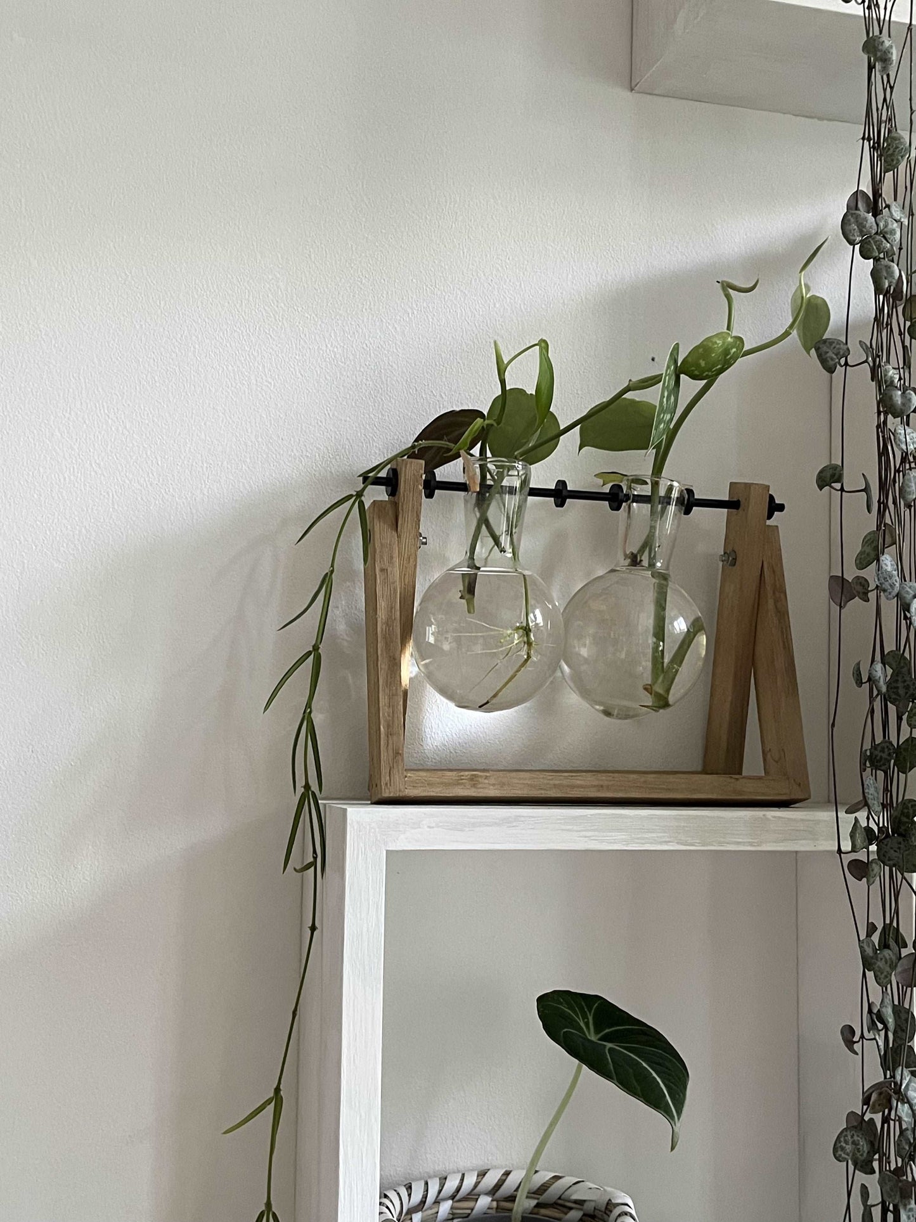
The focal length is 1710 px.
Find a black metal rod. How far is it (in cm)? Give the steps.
Pixel: (567, 493)
Endpoints: (369, 482), (783, 507)
Apparent span = √((783 - 369)² + (507 - 482)²) = 415 px
Actual span ≈ 27.5 cm
Depth = focal length × actual span / apparent span = 1710 × 27.5 / 415 = 113.3 cm
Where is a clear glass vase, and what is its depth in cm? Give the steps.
Pixel: (490, 605)
Endpoints: (482, 710), (499, 458)
Apparent span = √((499 - 482)² + (710 - 458)²) = 253 px
Actual span ≈ 15.4 cm
Depth = focal length × actual span / apparent span = 1710 × 15.4 / 253 = 104.1 cm
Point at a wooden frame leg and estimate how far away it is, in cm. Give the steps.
Pixel: (385, 652)
Endpoints: (383, 501), (387, 797)
Apparent span = √((387 - 383)² + (797 - 501)²) = 296 px
Actual span ≈ 18.4 cm
Depth = focal length × actual span / apparent span = 1710 × 18.4 / 296 = 106.3 cm
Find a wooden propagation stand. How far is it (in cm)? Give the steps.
Pixel: (728, 697)
Endpoints: (369, 664), (798, 693)
Apparent span = √((798 - 369)² + (693 - 664)²) = 430 px
Actual span ≈ 27.2 cm
Depth = focal length × actual span / apparent span = 1710 × 27.2 / 430 = 108.2 cm
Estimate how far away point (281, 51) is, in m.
1.154
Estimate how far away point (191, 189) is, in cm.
113.1
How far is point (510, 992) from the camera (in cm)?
114.7
